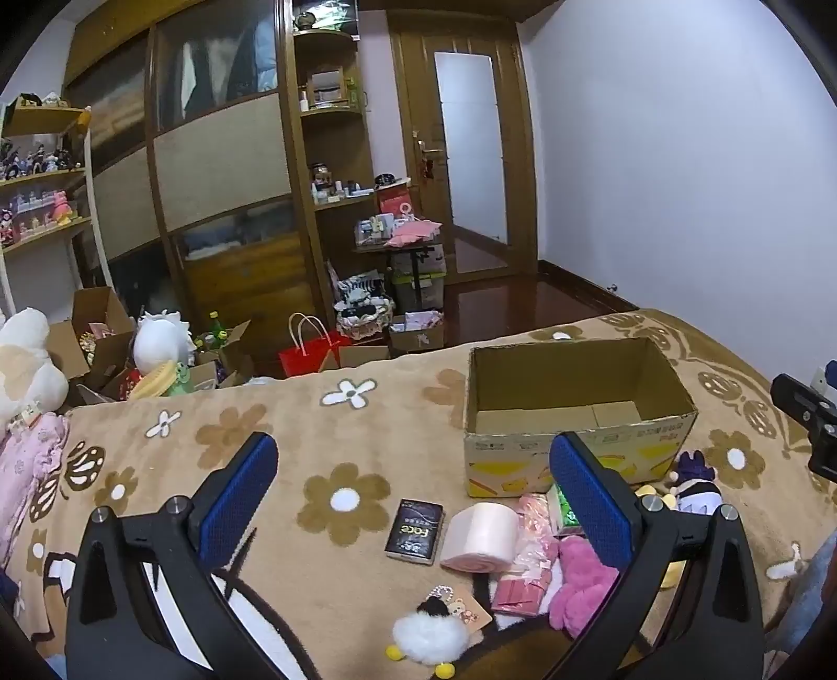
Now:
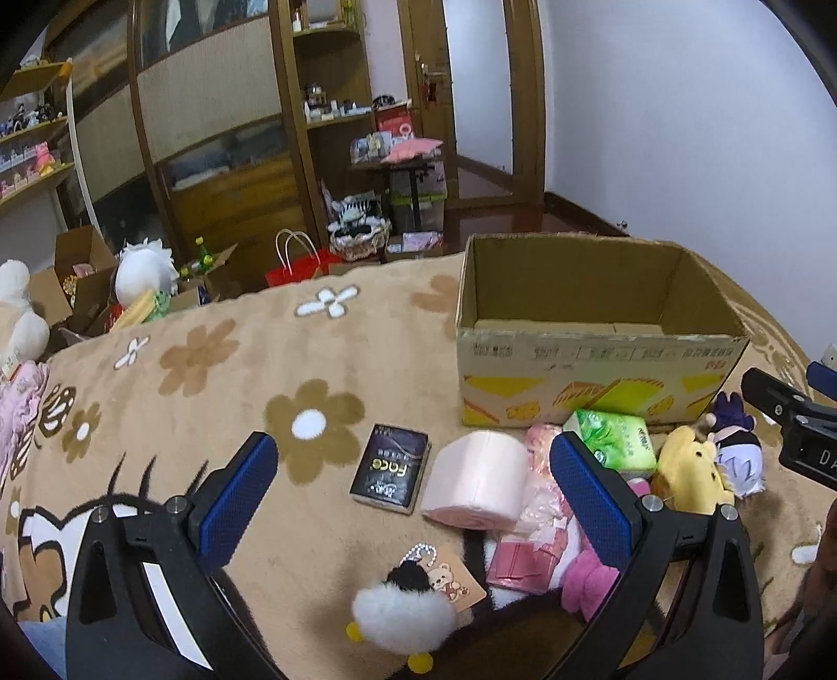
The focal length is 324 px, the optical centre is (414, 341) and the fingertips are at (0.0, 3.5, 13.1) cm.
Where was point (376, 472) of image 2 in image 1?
[405, 535]
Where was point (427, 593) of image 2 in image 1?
[448, 617]
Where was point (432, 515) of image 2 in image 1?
[449, 563]
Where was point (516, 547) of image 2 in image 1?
[512, 582]
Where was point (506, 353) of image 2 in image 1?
[500, 447]
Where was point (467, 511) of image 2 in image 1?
[475, 557]
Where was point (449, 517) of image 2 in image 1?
[461, 563]
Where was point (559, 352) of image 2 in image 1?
[538, 444]
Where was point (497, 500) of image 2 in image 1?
[497, 549]
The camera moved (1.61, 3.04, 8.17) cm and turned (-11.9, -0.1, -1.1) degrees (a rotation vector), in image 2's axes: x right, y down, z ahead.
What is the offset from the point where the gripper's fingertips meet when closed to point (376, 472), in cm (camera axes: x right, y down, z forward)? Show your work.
Same point in image 1: (405, 535)
Lens distortion: large, but it has little effect on this depth
Without the rotation = (405, 535) rotated by (11.9, 0.1, 1.1) degrees = (404, 452)
Parallax in x = 404 − 376 = 28 px
Pixels from centre = 404 − 414 = -10 px
Depth = (focal length × move right − pixels from centre × move ahead) / parallax = (324 × 1.61 − (-10) × 8.17) / 28 = (521.64 − (-81.7)) / 28 = 603.34 / 28 = 21.5 cm
Right of the camera ≈ -2.7 cm
Down from the camera ≈ 9.3 cm
From the fingertips = (right, down, depth) − fingertips = (-2.7, 9.3, 21.5) − (0.0, 3.5, 13.1) = (-2.7, 5.8, 8.4) cm
Between the fingers? no
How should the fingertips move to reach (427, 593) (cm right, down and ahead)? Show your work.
Same point in image 1: (448, 617)
Lens distortion: too large to triangulate
Estimated depth ≈ 14.8 cm
Right of the camera ≈ 0.8 cm
Down from the camera ≈ 14.9 cm
From the fingertips = (right, down, depth) − fingertips = (0.8, 14.9, 14.8) − (0.0, 3.5, 13.1) = (0.8, 11.4, 1.7) cm
Between the fingers? no
